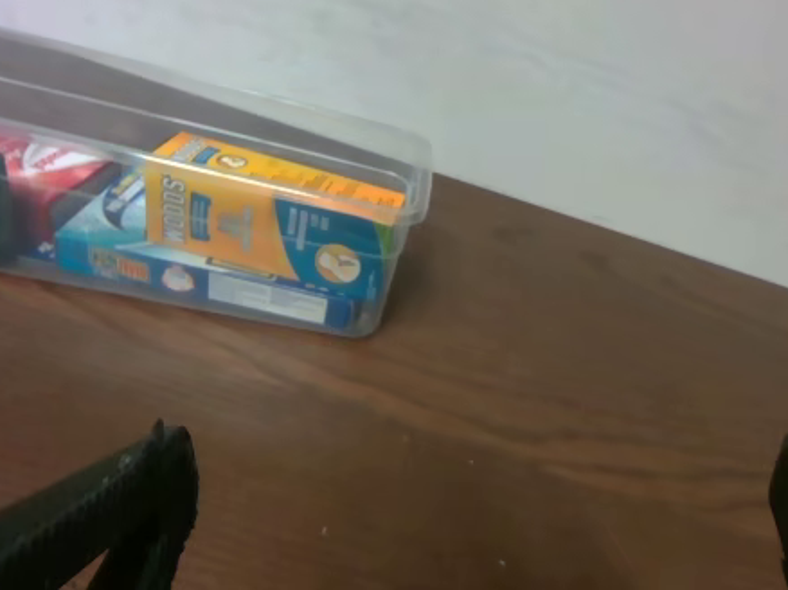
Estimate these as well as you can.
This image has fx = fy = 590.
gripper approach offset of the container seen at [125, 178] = 22.0 cm
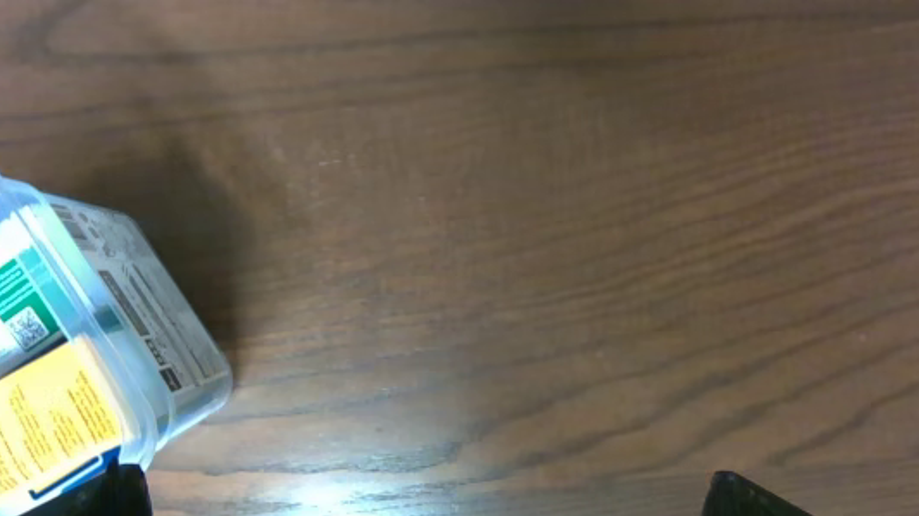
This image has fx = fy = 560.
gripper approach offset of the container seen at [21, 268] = 11.0 cm
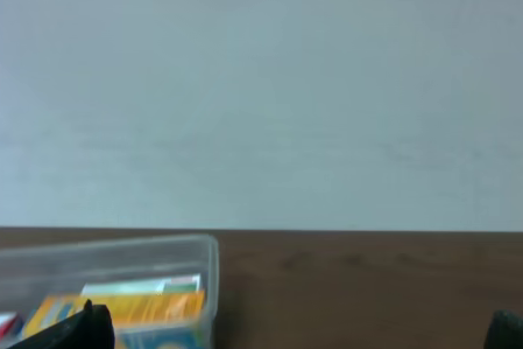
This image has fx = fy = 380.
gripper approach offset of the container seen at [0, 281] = 23.9 cm
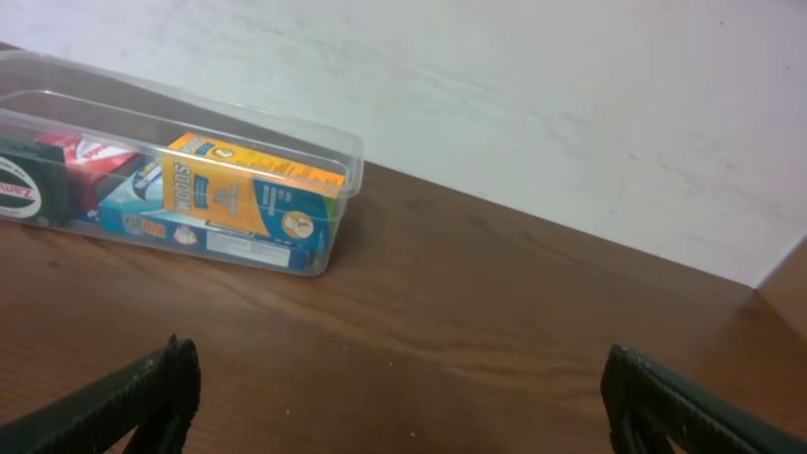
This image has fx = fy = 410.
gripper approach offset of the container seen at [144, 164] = 22.0 cm
